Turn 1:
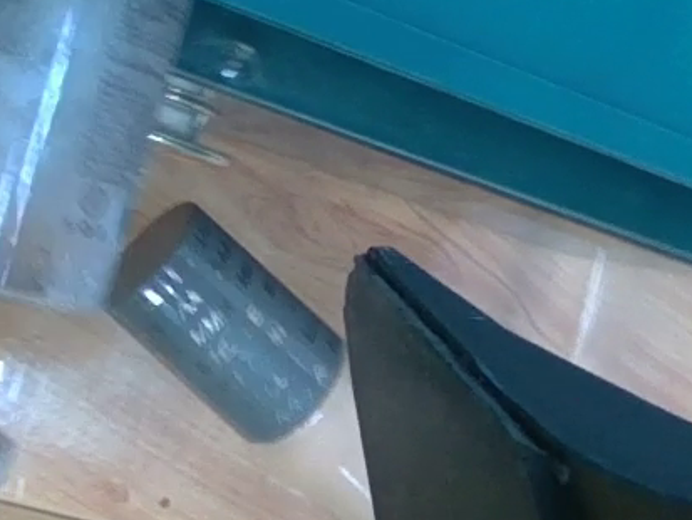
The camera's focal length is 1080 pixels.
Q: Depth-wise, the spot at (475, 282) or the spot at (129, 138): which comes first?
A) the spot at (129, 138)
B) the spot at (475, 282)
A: A
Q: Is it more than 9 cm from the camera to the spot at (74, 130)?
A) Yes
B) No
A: A
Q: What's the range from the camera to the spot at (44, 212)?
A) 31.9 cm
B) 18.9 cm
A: B
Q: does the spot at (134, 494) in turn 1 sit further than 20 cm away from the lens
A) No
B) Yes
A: B
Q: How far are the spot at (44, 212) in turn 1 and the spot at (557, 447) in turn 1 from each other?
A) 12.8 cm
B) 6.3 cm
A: A
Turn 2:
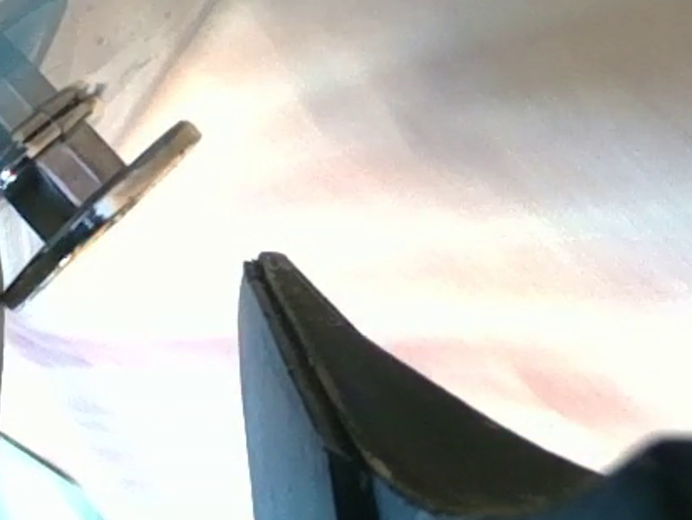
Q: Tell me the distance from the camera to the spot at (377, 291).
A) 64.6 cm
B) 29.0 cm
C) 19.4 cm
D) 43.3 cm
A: C
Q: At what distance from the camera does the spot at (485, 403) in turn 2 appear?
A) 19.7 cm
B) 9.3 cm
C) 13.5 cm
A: A
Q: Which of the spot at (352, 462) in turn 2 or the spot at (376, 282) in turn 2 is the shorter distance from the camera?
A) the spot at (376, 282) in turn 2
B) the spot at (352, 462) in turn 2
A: B
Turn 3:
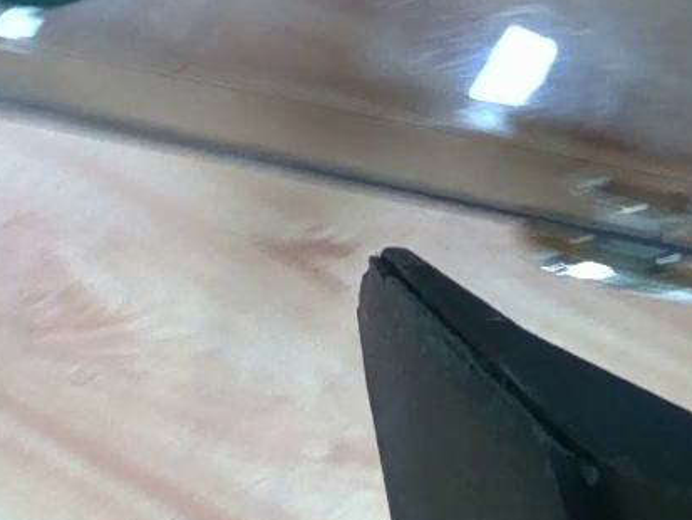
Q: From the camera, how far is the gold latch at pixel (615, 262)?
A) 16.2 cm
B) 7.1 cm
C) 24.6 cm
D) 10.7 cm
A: C
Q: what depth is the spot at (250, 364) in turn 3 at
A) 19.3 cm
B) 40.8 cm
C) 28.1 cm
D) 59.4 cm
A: C
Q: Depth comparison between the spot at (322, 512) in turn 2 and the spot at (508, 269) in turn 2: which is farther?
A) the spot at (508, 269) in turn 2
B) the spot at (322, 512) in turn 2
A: A
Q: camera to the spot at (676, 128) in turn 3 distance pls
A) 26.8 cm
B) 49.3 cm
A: A
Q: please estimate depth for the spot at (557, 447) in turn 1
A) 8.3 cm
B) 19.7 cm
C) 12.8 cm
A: A
